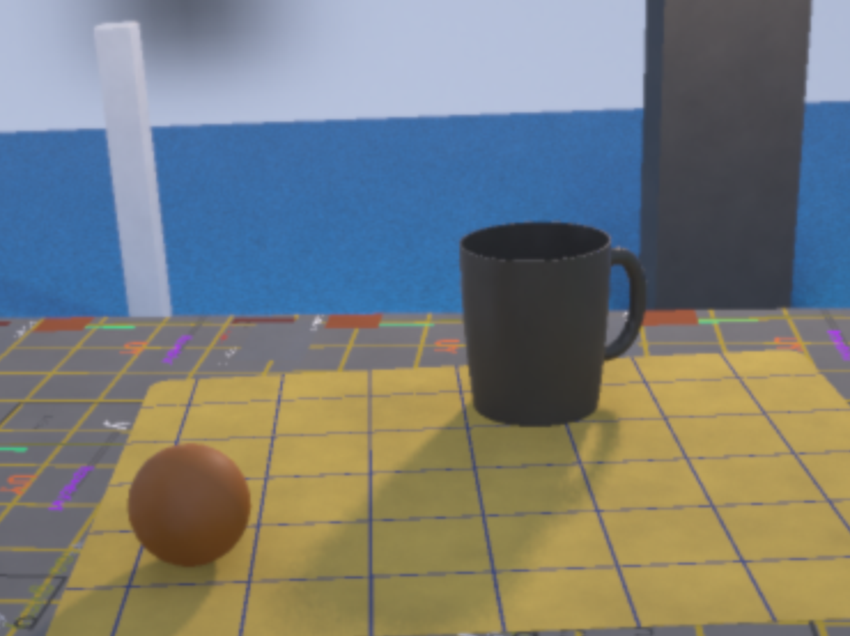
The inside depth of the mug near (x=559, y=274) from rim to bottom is 9.4 cm.
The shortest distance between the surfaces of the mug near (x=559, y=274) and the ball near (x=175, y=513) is 18.1 cm.
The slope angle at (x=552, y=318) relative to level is 88 degrees.
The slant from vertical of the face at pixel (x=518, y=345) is 3 degrees.
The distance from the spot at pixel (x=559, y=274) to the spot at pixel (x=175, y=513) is 25.2 cm.
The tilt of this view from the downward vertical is 72 degrees.
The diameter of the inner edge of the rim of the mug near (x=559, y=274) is 8.2 cm.
